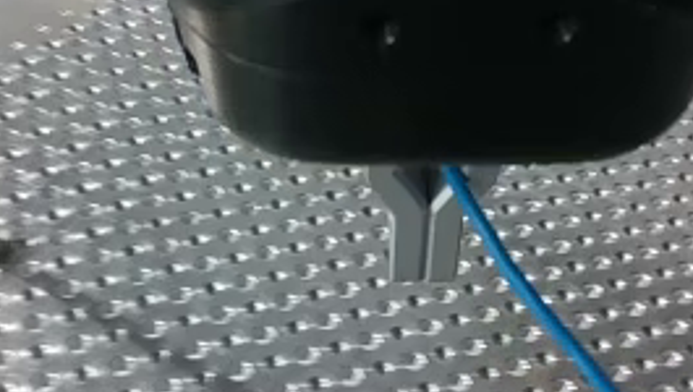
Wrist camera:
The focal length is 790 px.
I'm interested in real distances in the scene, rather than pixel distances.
Can you measure the spot at pixel (346,377) to the spot at pixel (87,359)?
Answer: 10.1 cm.
How far is the spot at pixel (307,327) from the spot at pixel (9,179)?
Answer: 15.6 cm.
how far the spot at pixel (288,270) from the spot at pixel (56,95)
Answer: 16.2 cm.
Is it the spot at pixel (56,95) or the spot at pixel (288,270) that's farther from the camera?
Answer: The spot at pixel (56,95).
Is distance camera to the spot at pixel (346,377) smaller than 20 cm?
Answer: No.
